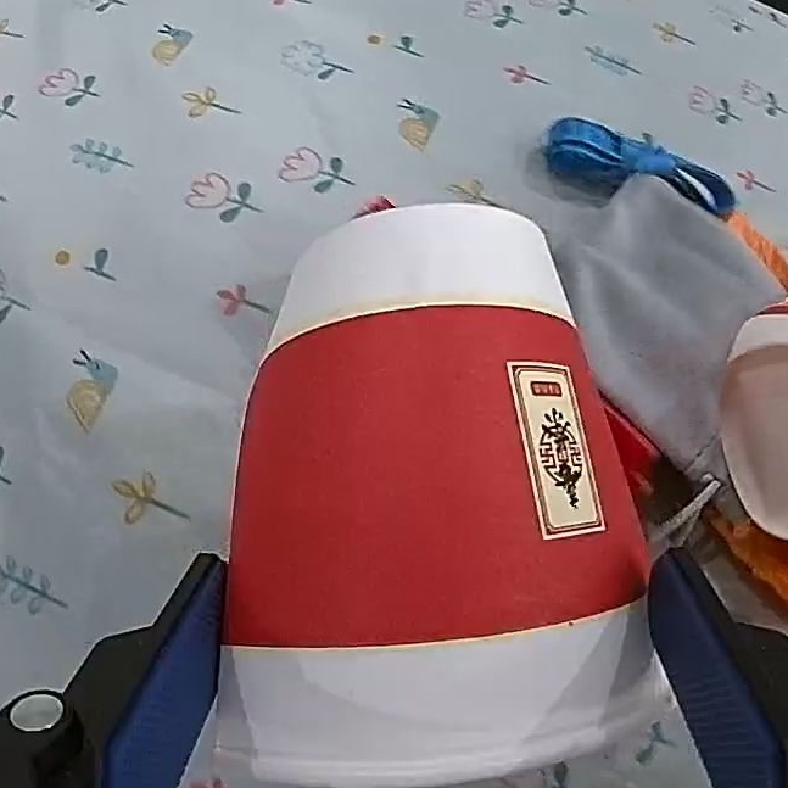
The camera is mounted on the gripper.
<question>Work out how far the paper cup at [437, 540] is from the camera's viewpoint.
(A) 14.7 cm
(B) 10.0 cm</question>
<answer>B</answer>
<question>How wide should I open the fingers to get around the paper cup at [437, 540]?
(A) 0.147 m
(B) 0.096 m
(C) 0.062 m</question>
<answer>C</answer>
